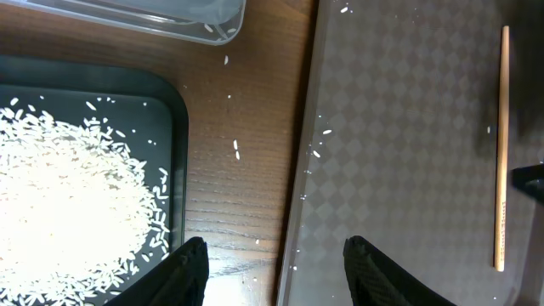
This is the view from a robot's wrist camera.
| left or right from the fingertips to the wooden stick located at (505, 49) | right |
| the black tray located at (53, 85) lateral offset from the fingertips (inches; positive means right) | -5.0 |
| the wooden stick located at (505, 49) ahead of fingertips along the gripper's axis (inches) | 8.2 |
| approach-axis distance from the gripper tips to the black tray located at (53, 85) (inches) | 3.5 |
